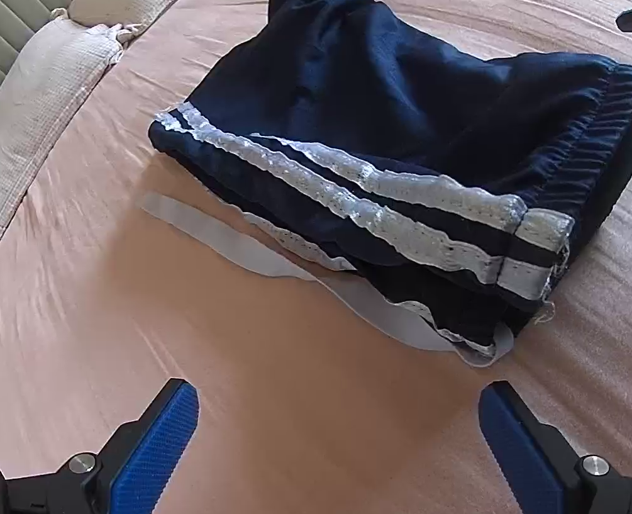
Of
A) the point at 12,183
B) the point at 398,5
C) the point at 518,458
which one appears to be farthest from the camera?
the point at 12,183

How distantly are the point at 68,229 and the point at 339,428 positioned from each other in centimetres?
30.4

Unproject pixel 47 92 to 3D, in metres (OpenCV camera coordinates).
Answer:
(-0.373, -0.230, 0.406)

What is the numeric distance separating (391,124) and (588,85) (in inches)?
3.68

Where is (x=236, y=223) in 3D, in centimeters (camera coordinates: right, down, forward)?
(-4.2, -1.8, 20.3)

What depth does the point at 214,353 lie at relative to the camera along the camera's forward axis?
0.179 m

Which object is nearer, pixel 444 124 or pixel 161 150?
pixel 444 124

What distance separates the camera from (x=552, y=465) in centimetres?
6.1

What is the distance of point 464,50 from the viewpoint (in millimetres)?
187

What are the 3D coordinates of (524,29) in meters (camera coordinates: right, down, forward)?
(0.121, -0.138, 0.178)

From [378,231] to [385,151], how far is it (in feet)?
0.174

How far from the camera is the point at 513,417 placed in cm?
8.1

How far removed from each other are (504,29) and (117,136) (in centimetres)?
33.0

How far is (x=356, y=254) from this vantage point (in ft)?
0.505

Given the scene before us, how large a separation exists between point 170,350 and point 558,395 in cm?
18.2

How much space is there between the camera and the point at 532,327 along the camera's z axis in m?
0.123

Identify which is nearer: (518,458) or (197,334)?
(518,458)

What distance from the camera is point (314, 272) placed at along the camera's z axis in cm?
17.1

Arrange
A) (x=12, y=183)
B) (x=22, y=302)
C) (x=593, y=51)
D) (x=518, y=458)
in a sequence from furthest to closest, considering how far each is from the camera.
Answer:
(x=12, y=183) > (x=22, y=302) > (x=593, y=51) > (x=518, y=458)

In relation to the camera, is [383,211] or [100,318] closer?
[383,211]

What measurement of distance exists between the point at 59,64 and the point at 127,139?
27.9 centimetres

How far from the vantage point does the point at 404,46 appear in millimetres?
194

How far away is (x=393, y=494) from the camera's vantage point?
12.0 cm
